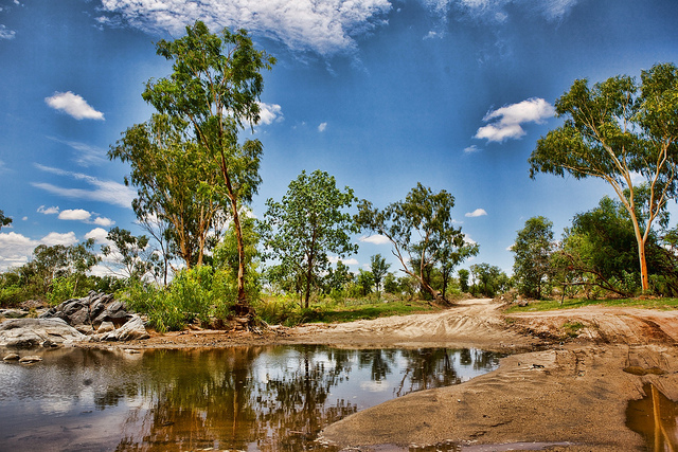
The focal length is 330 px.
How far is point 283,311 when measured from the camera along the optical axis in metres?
22.2

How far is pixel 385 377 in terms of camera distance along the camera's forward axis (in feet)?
25.3

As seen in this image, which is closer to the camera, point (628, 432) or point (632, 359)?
point (628, 432)

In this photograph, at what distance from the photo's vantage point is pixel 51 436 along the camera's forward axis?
4.10m

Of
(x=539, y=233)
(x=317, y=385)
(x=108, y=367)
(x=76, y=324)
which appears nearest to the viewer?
(x=317, y=385)

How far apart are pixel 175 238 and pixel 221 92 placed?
21025 millimetres

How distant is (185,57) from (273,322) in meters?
15.9

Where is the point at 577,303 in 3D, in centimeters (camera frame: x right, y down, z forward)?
(1491, 483, 2045)

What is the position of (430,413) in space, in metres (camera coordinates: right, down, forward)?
(1.37, 2.80, 4.90)

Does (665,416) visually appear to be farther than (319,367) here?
No

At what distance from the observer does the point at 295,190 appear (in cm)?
2570

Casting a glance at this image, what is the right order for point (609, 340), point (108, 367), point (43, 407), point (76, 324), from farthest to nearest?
point (76, 324) → point (609, 340) → point (108, 367) → point (43, 407)

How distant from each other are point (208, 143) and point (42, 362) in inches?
469

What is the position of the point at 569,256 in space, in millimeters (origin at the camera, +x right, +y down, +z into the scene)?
(15807, 2108, 22484)

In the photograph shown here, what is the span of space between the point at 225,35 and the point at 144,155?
15098 mm

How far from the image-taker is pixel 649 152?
22328 mm

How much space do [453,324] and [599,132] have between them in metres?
18.6

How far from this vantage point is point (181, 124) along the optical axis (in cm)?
1970

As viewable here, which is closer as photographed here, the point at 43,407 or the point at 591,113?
the point at 43,407

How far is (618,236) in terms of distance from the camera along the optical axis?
84.8 feet

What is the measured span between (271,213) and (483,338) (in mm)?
17303

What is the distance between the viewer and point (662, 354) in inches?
359

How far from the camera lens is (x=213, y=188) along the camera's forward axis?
58.3 feet
